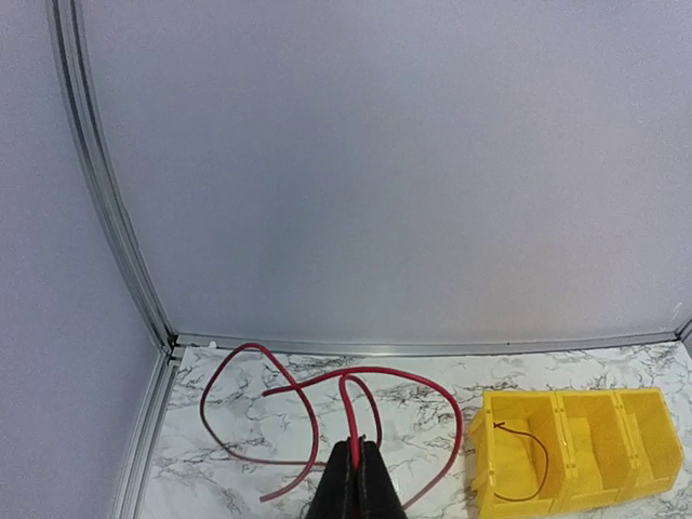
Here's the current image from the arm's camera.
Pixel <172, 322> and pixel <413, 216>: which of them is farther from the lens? Pixel <172, 322> lies farther out.
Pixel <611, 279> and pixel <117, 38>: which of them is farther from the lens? Pixel <611, 279> lies farther out.
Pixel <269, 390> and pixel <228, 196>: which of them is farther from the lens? Pixel <269, 390> lies farther out.
